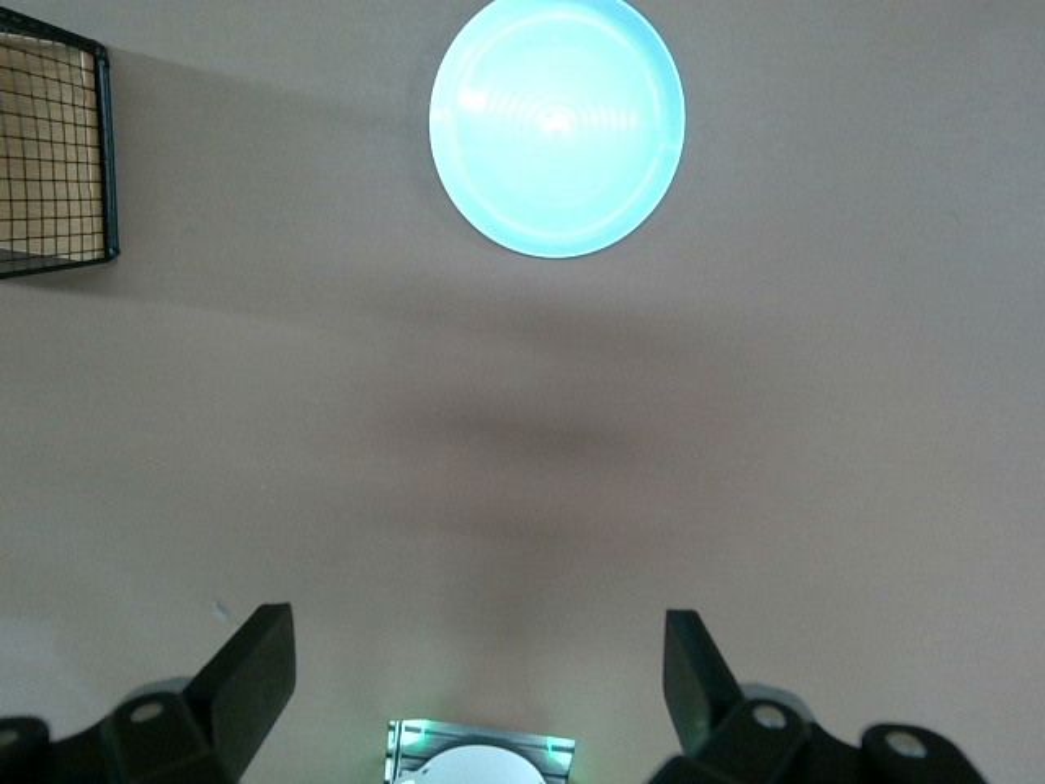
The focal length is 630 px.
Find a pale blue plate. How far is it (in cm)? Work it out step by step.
Position in the image: (557, 123)
Opposite edges: (430, 129), (684, 129)
Apparent span = 684 - 430 = 254 px
True span: about 18.8 cm
Depth = focal length * true span / apparent span = 630 * 18.8 / 254 = 46.6 cm
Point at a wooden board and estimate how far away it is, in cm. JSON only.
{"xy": [56, 157], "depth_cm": 45.8}
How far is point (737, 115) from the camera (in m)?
0.468
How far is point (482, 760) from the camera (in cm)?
63.5
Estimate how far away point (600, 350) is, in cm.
52.5
